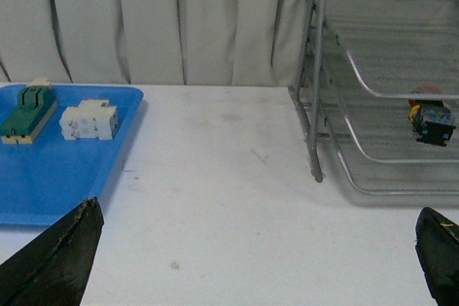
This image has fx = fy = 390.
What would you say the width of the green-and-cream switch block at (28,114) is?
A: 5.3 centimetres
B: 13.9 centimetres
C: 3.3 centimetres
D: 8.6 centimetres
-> A
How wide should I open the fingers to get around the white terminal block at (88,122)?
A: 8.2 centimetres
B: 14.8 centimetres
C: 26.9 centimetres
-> A
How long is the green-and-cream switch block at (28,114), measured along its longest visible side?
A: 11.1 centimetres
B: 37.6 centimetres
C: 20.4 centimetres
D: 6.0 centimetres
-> A
